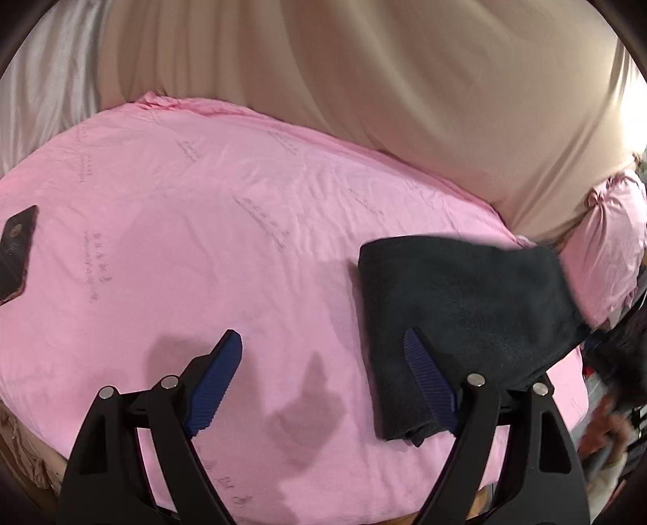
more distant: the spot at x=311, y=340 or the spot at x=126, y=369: the spot at x=311, y=340
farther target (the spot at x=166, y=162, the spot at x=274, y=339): the spot at x=166, y=162
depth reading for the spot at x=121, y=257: 204 mm
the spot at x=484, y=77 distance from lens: 318 mm
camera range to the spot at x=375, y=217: 420 mm
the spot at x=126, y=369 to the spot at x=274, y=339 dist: 136 mm
